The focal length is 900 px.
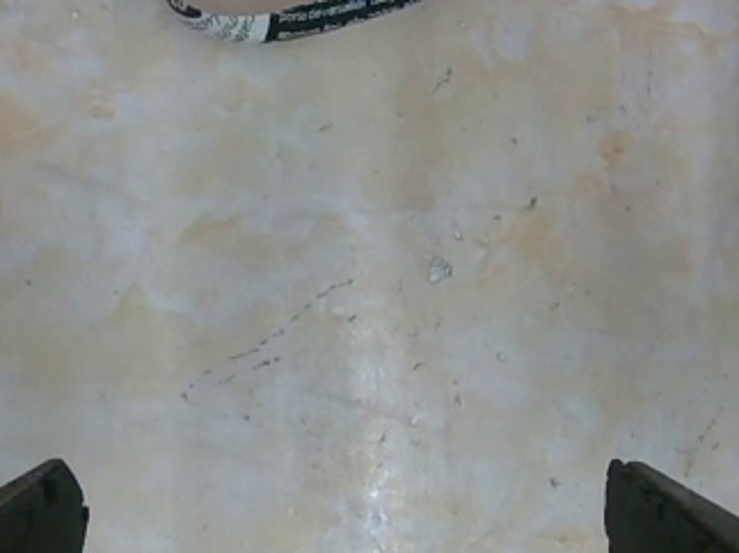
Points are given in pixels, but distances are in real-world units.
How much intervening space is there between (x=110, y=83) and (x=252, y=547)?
0.499 feet

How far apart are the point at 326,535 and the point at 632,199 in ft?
0.55

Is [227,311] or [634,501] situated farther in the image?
[227,311]

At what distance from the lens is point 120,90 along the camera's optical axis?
27.7 cm

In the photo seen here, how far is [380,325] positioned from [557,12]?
13.1 centimetres

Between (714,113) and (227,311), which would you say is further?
(714,113)

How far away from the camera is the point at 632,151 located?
1.124ft

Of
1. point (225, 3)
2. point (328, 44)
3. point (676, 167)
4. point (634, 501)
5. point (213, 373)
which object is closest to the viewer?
point (634, 501)

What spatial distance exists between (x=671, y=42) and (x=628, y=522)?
0.850ft

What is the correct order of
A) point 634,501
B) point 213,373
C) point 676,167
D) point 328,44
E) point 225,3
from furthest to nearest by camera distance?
point 676,167 → point 328,44 → point 213,373 → point 225,3 → point 634,501

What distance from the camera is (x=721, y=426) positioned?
353mm

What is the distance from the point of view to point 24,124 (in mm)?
266

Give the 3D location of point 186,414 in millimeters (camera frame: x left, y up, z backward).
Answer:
(58, -44, -278)

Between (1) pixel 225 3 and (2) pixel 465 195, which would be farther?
(2) pixel 465 195

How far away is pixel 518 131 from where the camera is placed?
0.33 meters

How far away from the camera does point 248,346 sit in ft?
0.94

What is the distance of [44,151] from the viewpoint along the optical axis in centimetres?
26.7

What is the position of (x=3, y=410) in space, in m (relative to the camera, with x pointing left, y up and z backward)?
(0.109, -0.040, -0.258)

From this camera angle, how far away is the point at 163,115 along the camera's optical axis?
0.921 ft

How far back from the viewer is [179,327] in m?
0.28

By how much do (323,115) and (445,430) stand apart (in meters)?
0.11

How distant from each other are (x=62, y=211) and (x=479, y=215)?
14.0cm

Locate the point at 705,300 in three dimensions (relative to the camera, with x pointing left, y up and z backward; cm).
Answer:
(-13.1, -1.0, -35.2)
